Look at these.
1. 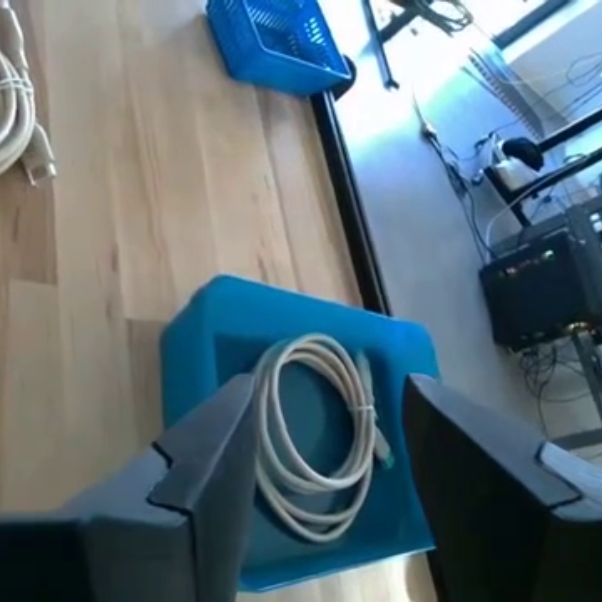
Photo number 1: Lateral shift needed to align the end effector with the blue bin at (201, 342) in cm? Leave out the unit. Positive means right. -6.2
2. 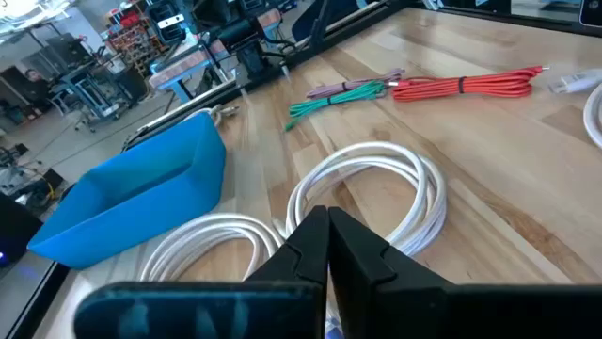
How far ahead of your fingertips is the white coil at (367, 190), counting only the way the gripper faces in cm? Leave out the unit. 18.3
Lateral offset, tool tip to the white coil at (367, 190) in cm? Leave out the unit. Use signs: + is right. 5.3
